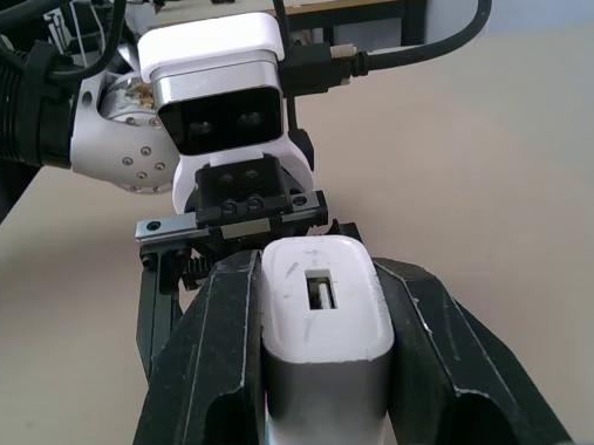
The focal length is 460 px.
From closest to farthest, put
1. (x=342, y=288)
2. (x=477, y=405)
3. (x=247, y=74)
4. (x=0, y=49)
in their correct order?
(x=477, y=405) → (x=342, y=288) → (x=247, y=74) → (x=0, y=49)

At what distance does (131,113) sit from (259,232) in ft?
0.352

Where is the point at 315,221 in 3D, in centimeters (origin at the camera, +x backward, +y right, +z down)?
(-18.6, 0.7, 0.0)

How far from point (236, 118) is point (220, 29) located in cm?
3.0

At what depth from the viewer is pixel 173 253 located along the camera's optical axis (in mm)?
181

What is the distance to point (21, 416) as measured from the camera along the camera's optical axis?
0.184 metres

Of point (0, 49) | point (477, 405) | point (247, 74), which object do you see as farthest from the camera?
point (0, 49)

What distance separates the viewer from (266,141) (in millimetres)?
185

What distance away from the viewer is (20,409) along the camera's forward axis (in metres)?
0.187

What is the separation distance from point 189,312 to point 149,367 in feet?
0.267

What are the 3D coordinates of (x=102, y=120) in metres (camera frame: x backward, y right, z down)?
(-0.233, -0.100, -0.053)

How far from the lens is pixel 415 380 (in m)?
0.069

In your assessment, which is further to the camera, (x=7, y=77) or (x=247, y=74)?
(x=7, y=77)

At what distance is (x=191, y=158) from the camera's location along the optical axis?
199 mm

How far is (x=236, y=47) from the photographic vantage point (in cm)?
14.7

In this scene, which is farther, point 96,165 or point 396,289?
point 96,165

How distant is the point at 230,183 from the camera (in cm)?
18.9

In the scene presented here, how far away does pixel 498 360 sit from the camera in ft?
0.212

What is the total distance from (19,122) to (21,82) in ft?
0.065

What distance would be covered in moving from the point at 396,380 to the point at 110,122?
20.9 centimetres

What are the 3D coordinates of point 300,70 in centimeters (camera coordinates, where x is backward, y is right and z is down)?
(-16.6, 0.1, -5.5)

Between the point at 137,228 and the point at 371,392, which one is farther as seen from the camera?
the point at 137,228

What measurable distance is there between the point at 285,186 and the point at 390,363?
0.123 meters
